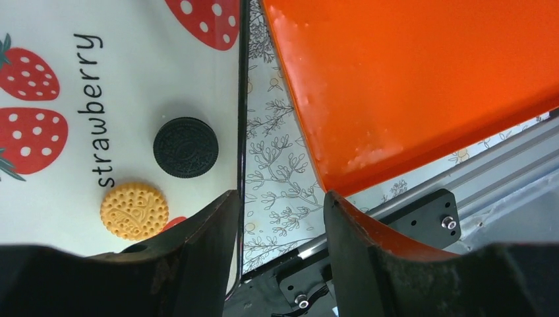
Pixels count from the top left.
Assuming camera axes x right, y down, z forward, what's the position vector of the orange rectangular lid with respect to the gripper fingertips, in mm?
[118, -93, 94]

